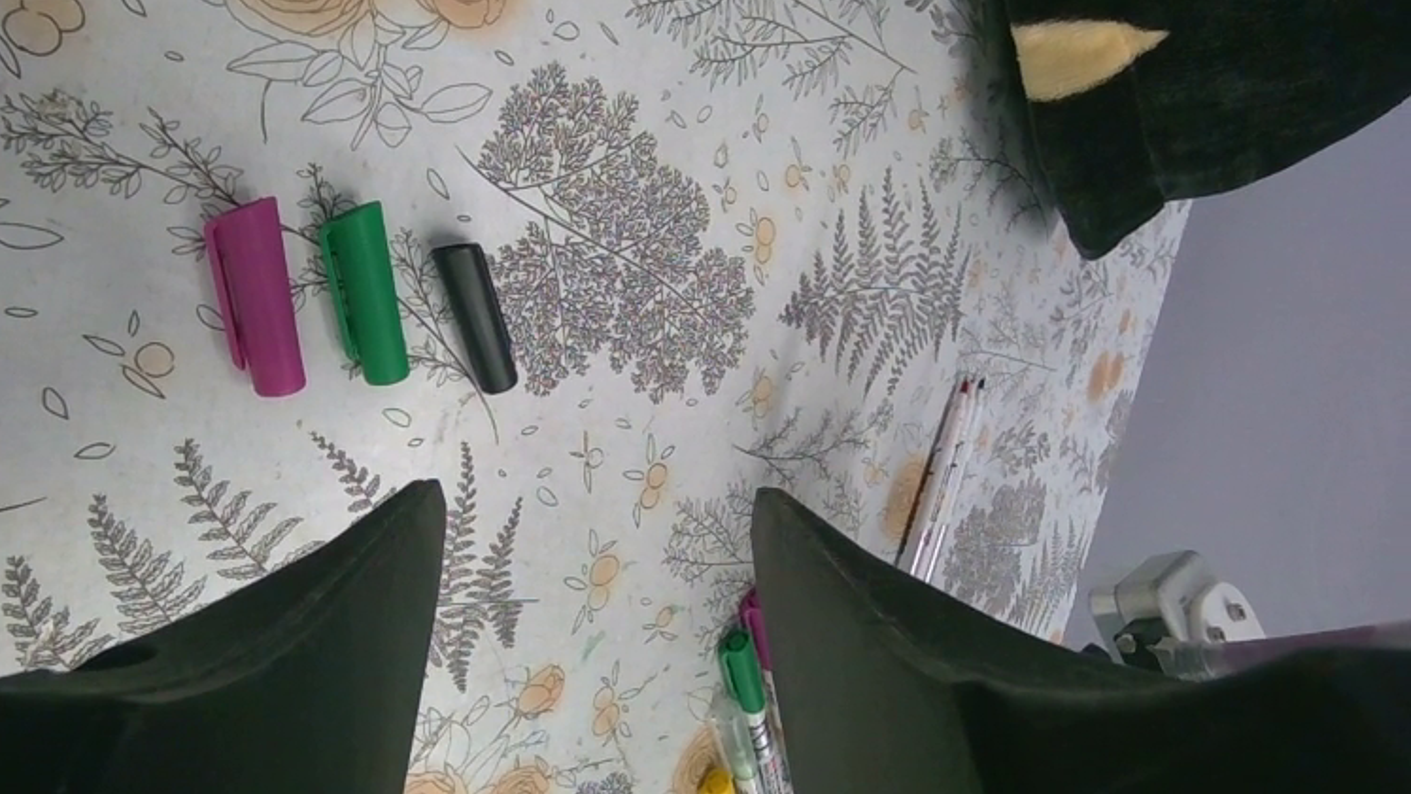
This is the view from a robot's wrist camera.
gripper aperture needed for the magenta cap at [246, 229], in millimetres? 15 millimetres
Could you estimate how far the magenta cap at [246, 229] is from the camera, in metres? 0.162 metres
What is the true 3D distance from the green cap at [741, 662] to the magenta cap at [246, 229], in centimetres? 25.0 centimetres
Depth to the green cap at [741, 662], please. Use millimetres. 327 millimetres
